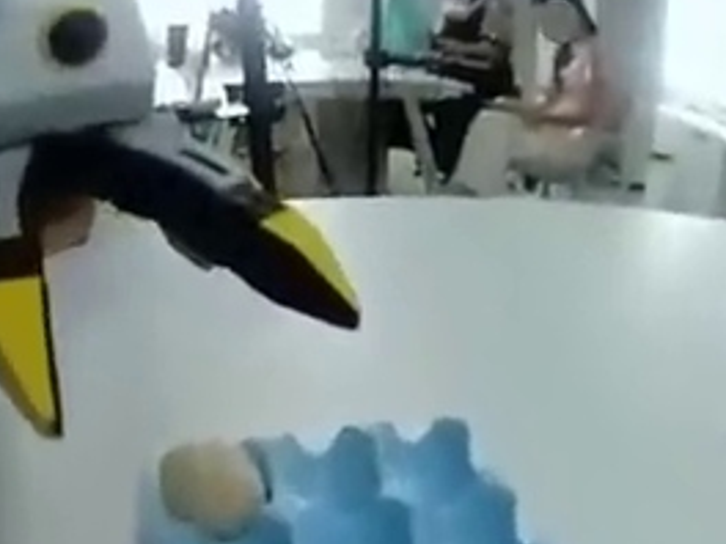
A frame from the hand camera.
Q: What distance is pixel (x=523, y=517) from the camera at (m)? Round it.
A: Pixel (x=523, y=517) sits about 0.26 m away.
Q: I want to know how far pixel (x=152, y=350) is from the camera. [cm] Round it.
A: That's 36 cm.
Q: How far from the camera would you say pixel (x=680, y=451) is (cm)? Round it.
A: It's 31 cm away.
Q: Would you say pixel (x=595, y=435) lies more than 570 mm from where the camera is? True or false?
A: False
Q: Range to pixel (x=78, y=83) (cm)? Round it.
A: It's about 20 cm away.
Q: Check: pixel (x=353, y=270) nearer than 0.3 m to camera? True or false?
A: False
